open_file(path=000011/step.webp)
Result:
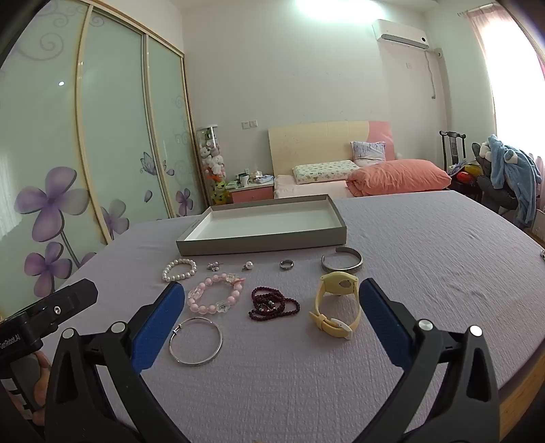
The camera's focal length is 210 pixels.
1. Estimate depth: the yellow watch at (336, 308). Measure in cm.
Approximately 22.5 cm.
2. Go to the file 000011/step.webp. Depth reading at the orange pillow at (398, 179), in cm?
Approximately 111.2 cm.
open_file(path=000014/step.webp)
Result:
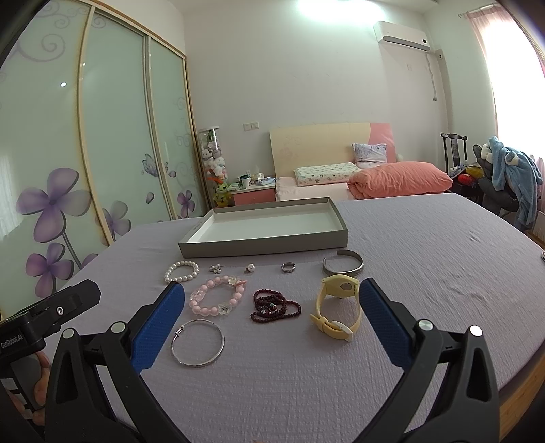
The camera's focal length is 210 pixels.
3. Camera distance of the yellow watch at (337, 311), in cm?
Approximately 22.5 cm.
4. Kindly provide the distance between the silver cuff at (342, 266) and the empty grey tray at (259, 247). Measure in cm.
Approximately 14.7 cm.
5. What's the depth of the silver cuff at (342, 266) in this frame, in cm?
Approximately 30.5 cm.
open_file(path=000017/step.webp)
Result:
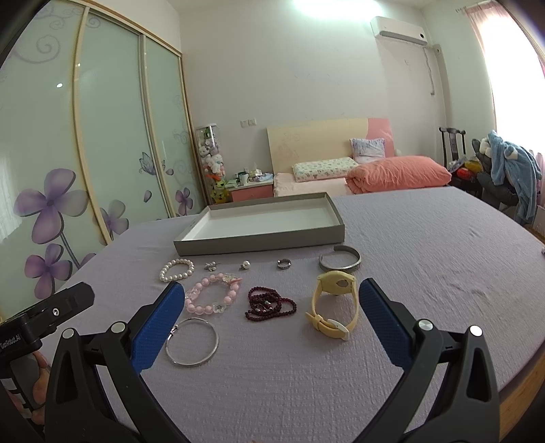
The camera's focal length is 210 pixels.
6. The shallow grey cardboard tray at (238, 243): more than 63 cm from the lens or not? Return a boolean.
False
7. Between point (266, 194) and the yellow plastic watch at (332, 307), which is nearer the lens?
The yellow plastic watch at (332, 307).
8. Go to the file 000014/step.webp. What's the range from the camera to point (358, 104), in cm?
Approximately 203.2 cm.
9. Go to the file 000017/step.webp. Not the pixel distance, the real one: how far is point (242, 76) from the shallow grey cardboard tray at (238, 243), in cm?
Approximately 233.4 cm.
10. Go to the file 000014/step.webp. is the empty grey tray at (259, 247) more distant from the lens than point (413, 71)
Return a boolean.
False
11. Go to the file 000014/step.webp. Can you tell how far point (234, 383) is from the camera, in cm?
Approximately 15.4 cm.
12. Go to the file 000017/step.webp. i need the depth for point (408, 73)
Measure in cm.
Approximately 177.6 cm.
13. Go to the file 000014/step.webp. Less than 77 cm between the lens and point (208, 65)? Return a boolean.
False
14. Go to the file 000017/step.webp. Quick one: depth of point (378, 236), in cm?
Approximately 34.6 cm.
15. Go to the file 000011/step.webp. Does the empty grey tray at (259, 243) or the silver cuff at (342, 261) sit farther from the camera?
The empty grey tray.
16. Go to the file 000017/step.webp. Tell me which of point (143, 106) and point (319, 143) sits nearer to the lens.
Point (143, 106).
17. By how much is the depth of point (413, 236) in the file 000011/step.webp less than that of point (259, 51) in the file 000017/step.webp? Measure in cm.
150.0 cm.
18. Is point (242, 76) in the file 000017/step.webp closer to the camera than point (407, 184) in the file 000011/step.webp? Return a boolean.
False
